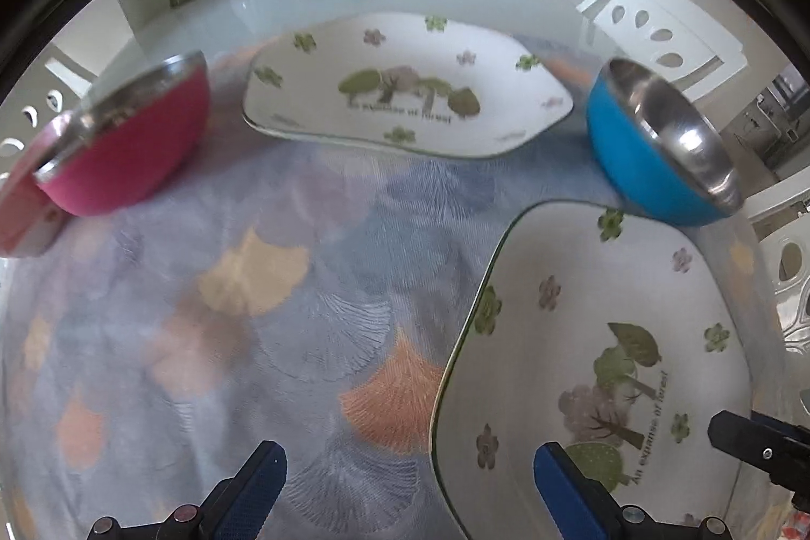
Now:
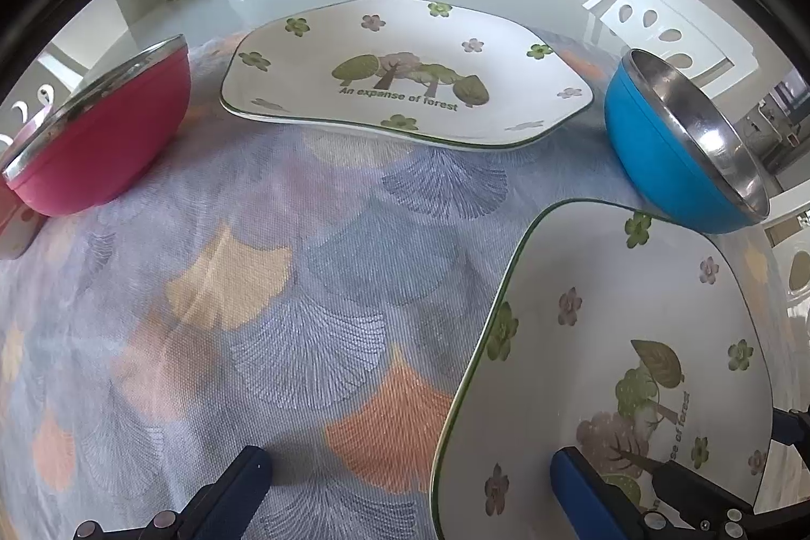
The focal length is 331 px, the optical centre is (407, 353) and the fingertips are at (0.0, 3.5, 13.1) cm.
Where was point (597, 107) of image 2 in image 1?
[580, 113]
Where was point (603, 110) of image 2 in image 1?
[585, 115]
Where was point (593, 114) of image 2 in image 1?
[575, 120]
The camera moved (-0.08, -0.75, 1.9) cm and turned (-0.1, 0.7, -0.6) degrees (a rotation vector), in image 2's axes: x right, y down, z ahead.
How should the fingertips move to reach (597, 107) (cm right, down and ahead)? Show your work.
In image 1: (580, 113)
Lens distortion: too large to triangulate
Depth by eye ≈ 13.9 cm
Right of the camera ≈ 12.0 cm
Down from the camera ≈ -15.5 cm
Offset = (right, down, depth) - fingertips = (12.0, -15.5, 13.9) - (0.0, 3.5, 13.1) = (12.0, -19.0, 0.8) cm
Between the fingers? no
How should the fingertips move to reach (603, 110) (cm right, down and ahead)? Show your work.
In image 1: (585, 115)
Lens distortion: too large to triangulate
Depth by eye ≈ 13.9 cm
Right of the camera ≈ 12.5 cm
Down from the camera ≈ -15.5 cm
Offset = (right, down, depth) - fingertips = (12.5, -15.5, 13.9) - (0.0, 3.5, 13.1) = (12.5, -19.0, 0.8) cm
Between the fingers? no
